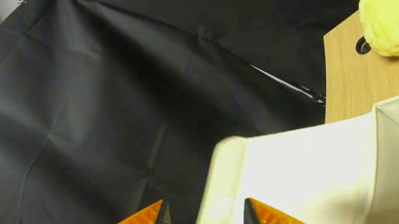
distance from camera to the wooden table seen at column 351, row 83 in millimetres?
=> From the viewpoint of this photo, the wooden table seen at column 351, row 83 is 468 mm away.
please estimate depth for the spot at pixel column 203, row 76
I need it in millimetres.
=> Measured from the camera, the spot at pixel column 203, row 76 is 795 mm away.
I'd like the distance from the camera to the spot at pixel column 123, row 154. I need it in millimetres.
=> The depth of the spot at pixel column 123, row 154 is 690 mm.
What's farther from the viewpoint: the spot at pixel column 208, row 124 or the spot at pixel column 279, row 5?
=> In terms of distance to the camera, between the spot at pixel column 208, row 124 and the spot at pixel column 279, row 5 the larger belongs to the spot at pixel column 208, row 124.
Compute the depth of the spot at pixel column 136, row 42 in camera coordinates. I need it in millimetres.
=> The spot at pixel column 136, row 42 sits 810 mm from the camera.
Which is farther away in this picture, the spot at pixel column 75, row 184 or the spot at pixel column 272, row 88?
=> In this photo, of the spot at pixel column 75, row 184 and the spot at pixel column 272, row 88, the more distant one is the spot at pixel column 272, row 88.
